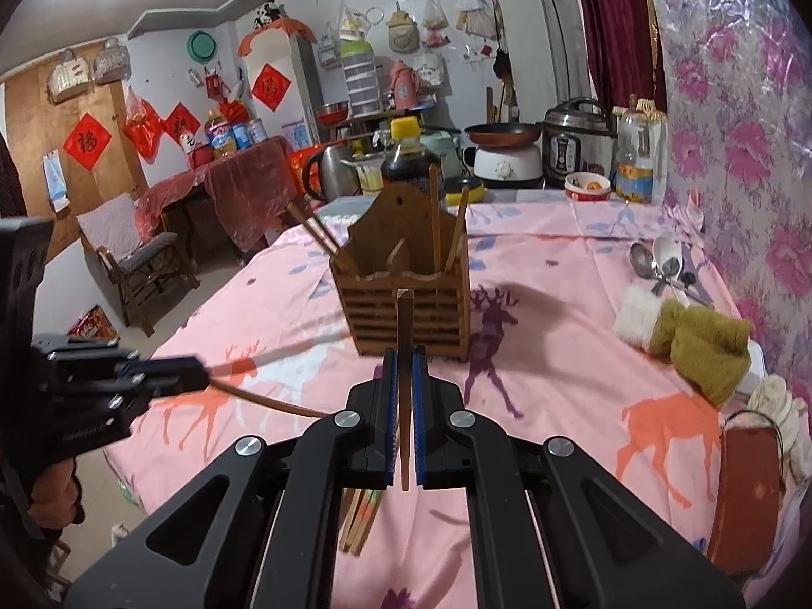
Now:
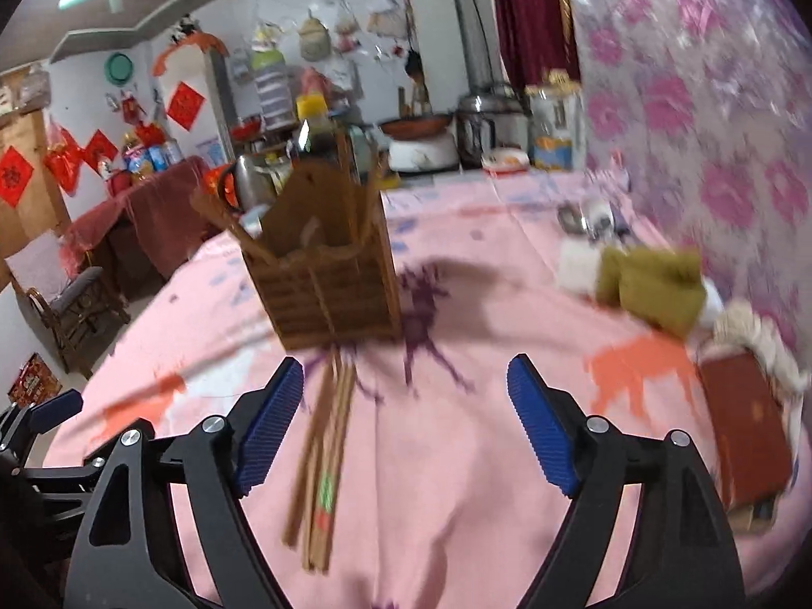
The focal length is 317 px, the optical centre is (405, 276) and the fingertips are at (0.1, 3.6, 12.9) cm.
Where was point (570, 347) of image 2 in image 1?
[615, 393]
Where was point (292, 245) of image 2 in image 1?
[378, 264]
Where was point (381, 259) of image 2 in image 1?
[460, 288]
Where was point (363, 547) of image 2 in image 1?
[394, 539]
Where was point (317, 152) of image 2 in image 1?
[409, 177]
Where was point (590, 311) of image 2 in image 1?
[641, 359]
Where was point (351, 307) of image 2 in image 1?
[425, 326]
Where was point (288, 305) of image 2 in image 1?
[367, 315]
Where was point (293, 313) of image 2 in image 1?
[370, 322]
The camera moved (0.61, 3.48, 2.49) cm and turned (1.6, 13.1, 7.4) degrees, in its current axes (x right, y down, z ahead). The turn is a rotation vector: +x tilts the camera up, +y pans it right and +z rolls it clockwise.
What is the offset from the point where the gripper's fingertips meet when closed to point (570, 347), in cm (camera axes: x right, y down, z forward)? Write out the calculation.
Match in image 1: (615, 393)
Lens distortion: too large to triangulate
Depth by eye: about 28.0 cm
Right of the camera: about 16.4 cm
Down from the camera: about 7.1 cm
From the fingertips = (right, down, depth) - fingertips = (16.4, 7.1, 28.0) - (0.1, 3.6, 12.9) = (16.3, 3.5, 15.1) cm
Would closing now pinch that exact spot? no
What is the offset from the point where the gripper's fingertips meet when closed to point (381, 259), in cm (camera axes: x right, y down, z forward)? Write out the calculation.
Match in image 1: (460, 288)
Lens distortion: small
Corrected for the turn = (460, 288) rotated by (-1.6, -13.1, -7.4) degrees = (389, 294)
Shift in y = 294 - 259 = 35 px
Pixels from centre = 294 - 276 = 18 px
Depth = (focal length * move down - pixels from centre * move ahead) / shift = (317 * 3.48 - 18 * 2.49) / 35 = (1103.16 - 44.82) / 35 = 1058.34 / 35 = 30.2 cm
Right of the camera = (x - centre x) * depth / focal length = (381 - 405) * 30.2 / 317 = -2.3 cm
Down from the camera = (y - centre y) * depth / focal length = (259 - 276) * 30.2 / 317 = -1.6 cm
From the fingertips = (right, down, depth) - fingertips = (-2.3, -1.6, 30.2) - (0.1, 3.6, 12.9) = (-2.4, -5.2, 17.3) cm
Would closing now pinch that exact spot? no
